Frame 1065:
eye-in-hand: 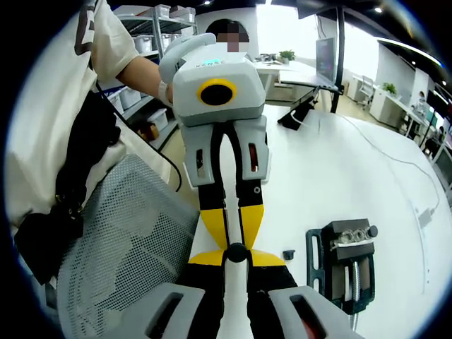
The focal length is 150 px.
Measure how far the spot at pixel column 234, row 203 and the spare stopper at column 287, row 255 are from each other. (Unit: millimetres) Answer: 130 mm
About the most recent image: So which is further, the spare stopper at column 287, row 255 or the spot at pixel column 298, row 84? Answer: the spot at pixel column 298, row 84
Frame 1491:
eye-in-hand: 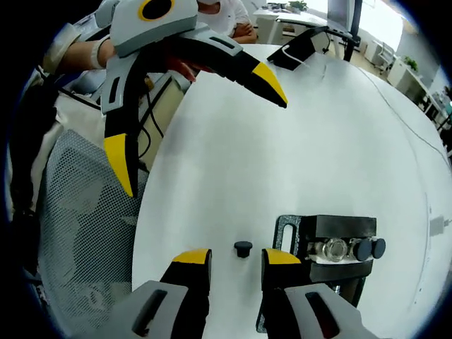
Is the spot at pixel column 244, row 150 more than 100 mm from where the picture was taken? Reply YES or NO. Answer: YES
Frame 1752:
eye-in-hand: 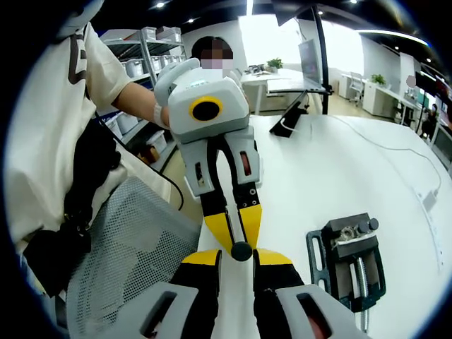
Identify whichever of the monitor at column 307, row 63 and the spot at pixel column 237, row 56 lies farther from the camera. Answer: the spot at pixel column 237, row 56
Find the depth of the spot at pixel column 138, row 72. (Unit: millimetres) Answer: 1164 mm
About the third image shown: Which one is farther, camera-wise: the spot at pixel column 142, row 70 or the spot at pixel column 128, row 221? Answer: the spot at pixel column 142, row 70
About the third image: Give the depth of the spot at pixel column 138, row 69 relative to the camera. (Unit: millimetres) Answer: 1147 mm
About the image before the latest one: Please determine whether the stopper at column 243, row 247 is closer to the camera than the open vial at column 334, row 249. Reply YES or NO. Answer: NO
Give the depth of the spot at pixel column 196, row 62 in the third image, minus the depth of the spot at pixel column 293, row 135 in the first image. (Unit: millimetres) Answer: -285 mm
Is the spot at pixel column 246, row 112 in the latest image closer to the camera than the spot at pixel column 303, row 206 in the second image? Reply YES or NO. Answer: YES
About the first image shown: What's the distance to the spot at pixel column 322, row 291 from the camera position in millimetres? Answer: 143 mm
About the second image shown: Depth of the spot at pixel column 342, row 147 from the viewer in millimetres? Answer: 177 mm
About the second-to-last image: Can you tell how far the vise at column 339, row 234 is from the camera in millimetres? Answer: 102 mm
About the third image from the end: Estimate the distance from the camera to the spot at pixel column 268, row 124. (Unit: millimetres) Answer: 444 mm
